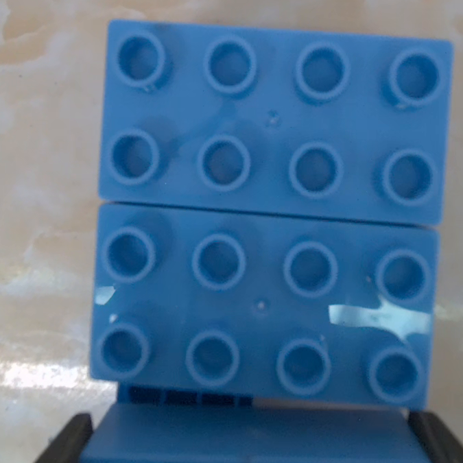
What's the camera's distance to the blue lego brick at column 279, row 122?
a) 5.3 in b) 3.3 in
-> b
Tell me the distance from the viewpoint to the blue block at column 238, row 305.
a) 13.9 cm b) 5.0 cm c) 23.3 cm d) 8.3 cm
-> d
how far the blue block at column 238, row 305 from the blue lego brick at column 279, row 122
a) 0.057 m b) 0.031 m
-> b
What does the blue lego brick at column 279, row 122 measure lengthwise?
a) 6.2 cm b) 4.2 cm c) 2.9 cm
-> a
